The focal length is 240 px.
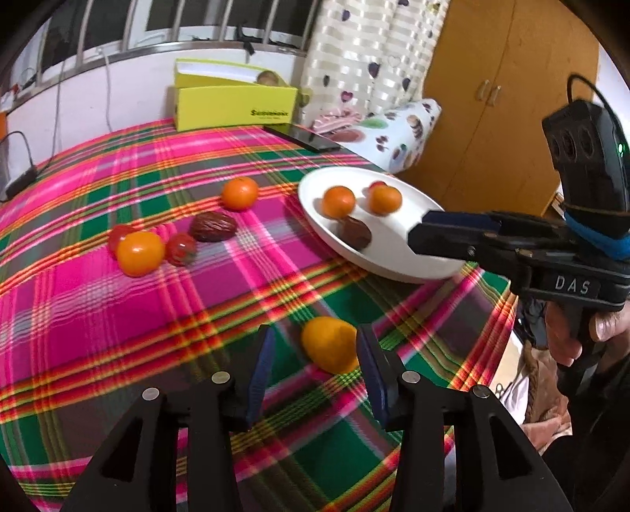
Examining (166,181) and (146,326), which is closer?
(146,326)

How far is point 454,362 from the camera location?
159 millimetres

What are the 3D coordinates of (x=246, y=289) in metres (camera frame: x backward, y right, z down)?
(-0.170, -0.049, 0.016)

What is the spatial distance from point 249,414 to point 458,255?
0.12 metres

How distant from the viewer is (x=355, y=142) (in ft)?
1.76

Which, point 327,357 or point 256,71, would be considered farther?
point 256,71

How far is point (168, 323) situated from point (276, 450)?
4.05 inches

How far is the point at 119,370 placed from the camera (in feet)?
0.34

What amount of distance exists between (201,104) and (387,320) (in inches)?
19.65

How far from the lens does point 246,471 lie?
8.9 cm

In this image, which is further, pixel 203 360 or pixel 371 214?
pixel 371 214

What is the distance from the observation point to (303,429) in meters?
0.11

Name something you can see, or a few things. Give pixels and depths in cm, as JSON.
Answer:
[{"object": "yellow-orange fruit", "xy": [330, 344], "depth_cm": 12.6}]

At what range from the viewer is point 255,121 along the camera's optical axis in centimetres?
46.2

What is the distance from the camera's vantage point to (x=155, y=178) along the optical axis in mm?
248

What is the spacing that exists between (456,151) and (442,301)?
2.963 ft

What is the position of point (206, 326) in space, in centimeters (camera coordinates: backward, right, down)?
(-14.3, -7.0, 3.8)

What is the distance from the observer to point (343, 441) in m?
0.11
